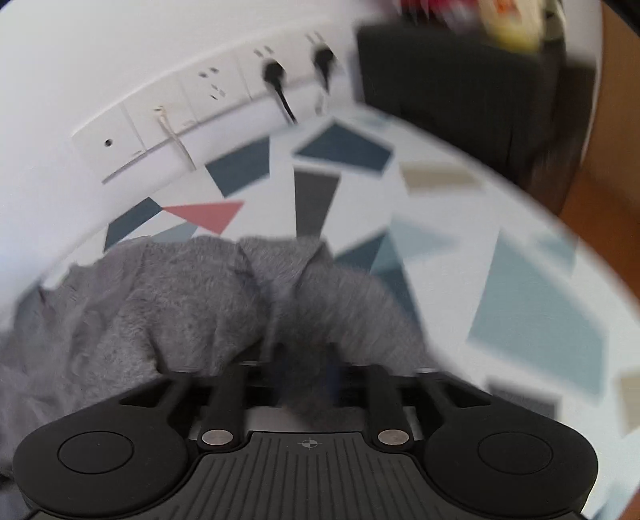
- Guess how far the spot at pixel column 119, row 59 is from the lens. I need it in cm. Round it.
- Approx. 25 centimetres.
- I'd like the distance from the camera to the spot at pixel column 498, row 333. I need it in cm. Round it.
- Approx. 17 centimetres.
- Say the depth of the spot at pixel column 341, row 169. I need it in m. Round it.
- Approx. 0.32 metres.
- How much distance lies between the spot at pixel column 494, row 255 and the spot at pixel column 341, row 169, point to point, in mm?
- Approx. 190 millimetres.
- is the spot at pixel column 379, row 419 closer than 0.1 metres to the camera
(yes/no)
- Yes.
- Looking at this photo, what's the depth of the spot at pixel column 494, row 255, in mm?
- Approx. 204 millimetres.
